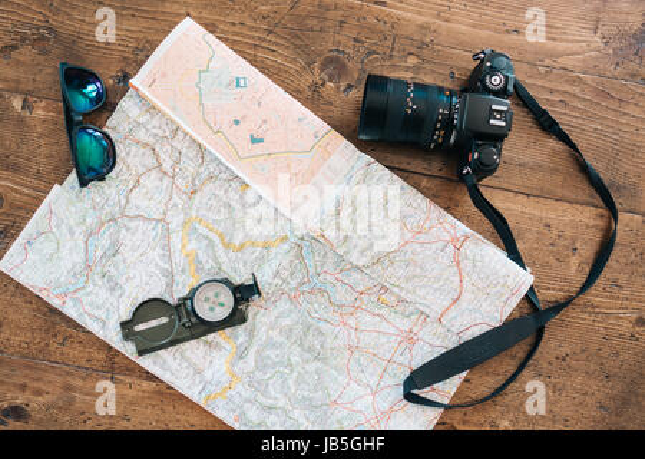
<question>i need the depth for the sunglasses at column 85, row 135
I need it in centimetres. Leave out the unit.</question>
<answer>70.2</answer>
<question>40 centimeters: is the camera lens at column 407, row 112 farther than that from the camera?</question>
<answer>yes</answer>
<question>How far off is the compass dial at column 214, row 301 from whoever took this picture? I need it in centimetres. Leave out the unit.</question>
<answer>70.9</answer>
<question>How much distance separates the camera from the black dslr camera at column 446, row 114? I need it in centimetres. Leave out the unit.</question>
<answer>68.8</answer>
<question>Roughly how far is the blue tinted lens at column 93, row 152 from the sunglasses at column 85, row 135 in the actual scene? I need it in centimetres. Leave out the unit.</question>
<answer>2.2</answer>
